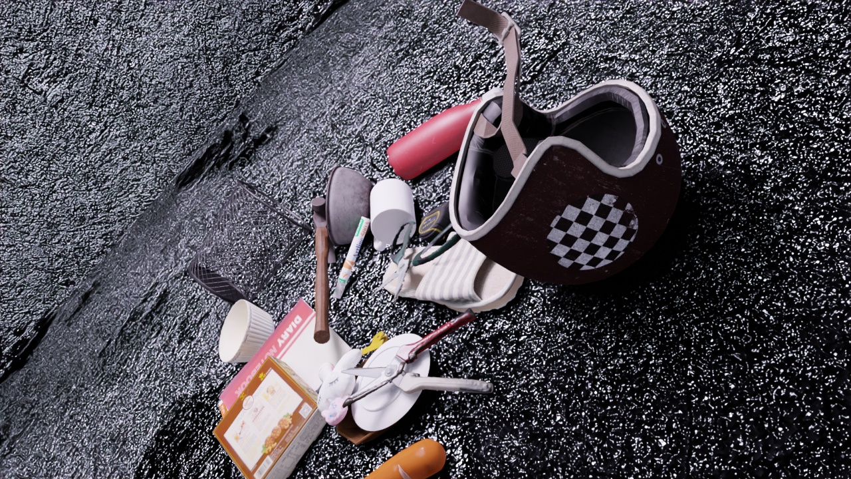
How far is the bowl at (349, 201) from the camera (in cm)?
109.9
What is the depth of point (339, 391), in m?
0.796
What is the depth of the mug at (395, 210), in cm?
103.8
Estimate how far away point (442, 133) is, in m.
1.026
